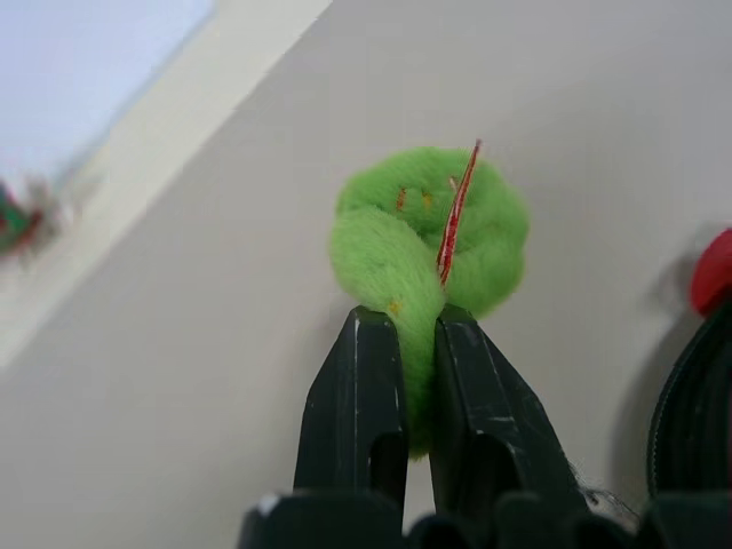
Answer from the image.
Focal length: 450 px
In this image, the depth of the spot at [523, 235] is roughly 11.5 centimetres.
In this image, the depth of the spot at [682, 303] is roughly 13.7 centimetres.
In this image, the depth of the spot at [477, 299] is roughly 10.7 centimetres.
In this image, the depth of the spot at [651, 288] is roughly 14.2 centimetres.
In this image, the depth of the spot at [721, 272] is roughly 12.6 centimetres.
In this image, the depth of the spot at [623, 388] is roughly 13.3 centimetres.
